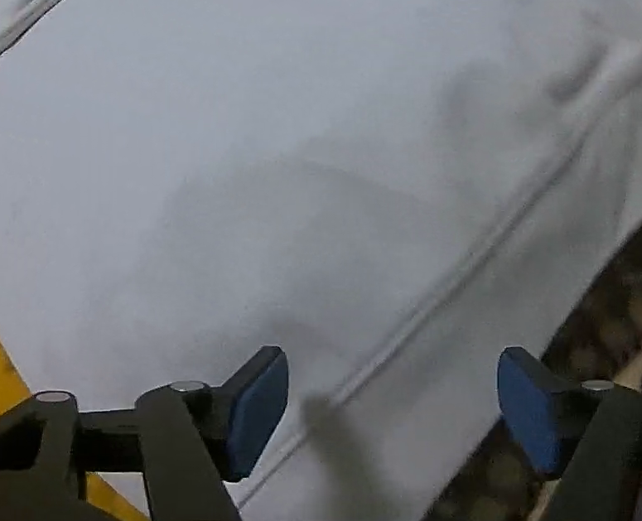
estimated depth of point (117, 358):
7.0 inches
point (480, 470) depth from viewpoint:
10.5 inches
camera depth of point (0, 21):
13.0 inches
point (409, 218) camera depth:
7.1 inches
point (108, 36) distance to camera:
10.5 inches
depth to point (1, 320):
7.5 inches
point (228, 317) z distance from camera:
7.0 inches
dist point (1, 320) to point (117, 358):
2.0 inches
